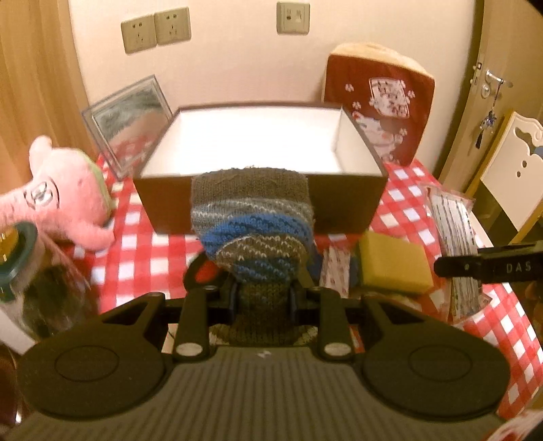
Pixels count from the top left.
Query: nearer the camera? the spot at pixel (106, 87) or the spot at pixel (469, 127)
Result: the spot at pixel (106, 87)
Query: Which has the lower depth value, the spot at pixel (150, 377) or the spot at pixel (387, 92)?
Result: the spot at pixel (150, 377)
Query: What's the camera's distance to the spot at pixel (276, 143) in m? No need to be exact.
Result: 0.54 meters
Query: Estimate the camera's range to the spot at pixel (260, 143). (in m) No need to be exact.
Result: 0.54 meters
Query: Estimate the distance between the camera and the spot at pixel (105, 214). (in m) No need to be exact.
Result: 0.37 meters
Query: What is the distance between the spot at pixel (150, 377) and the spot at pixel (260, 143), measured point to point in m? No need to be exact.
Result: 0.54 meters
